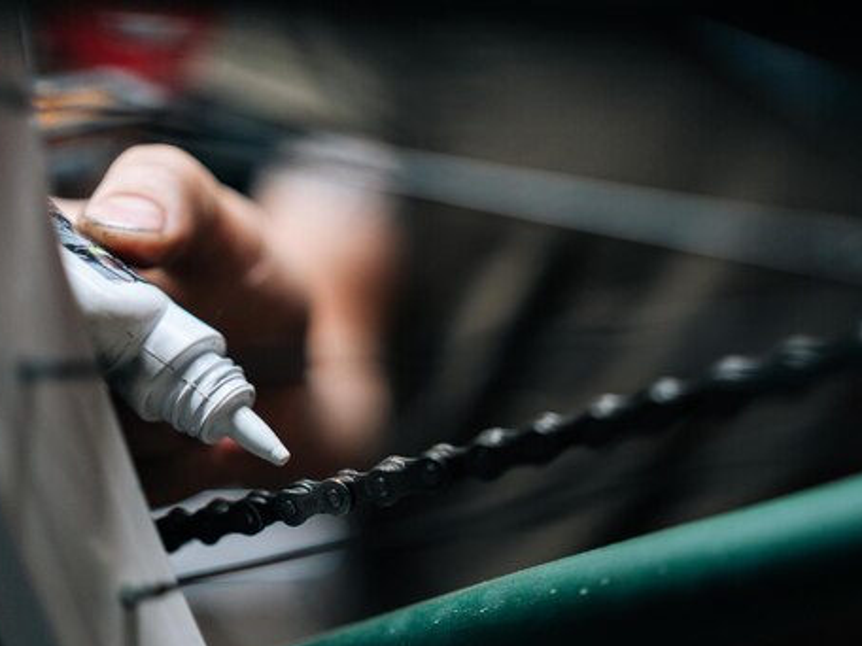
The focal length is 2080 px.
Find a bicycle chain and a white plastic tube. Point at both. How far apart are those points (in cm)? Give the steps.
Bicycle chain: at (624, 410), depth ≈ 64.7 cm
White plastic tube: at (161, 352), depth ≈ 45.0 cm
Difference across the image ≈ 11.2 cm
Depth difference = 64.7 − 45.0 = 19.7 cm
Distance = √(difference across the image² + depth difference²) = √(11.2² + 19.7²) = 22.7 cm
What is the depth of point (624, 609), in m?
0.500
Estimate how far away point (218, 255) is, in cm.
50.0
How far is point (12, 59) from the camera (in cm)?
41.8
